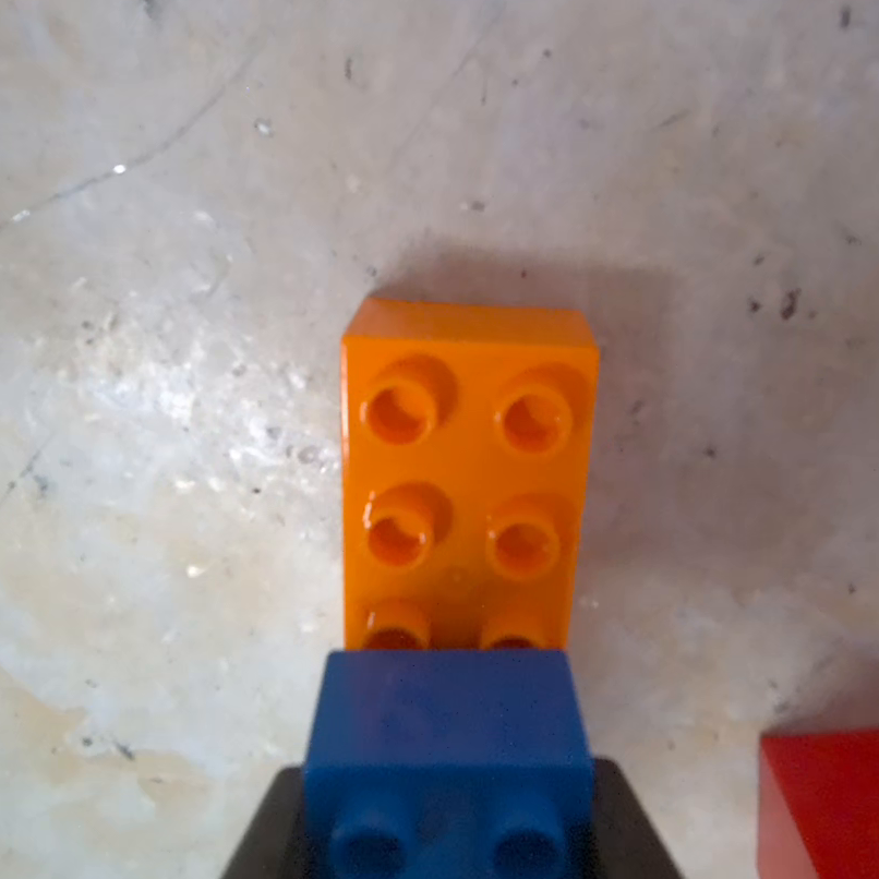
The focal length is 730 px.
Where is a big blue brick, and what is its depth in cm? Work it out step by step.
Location: (450, 762)
Endpoints: (306, 827), (588, 827)
Span in the image = 588 - 306 = 282 px
Real span ≈ 3.0 cm
Depth = focal length · real span / span in the image = 730 · 3.0 / 282 = 7.8 cm
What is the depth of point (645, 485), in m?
0.12
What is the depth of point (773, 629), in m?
0.12
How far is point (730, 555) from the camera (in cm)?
11.8
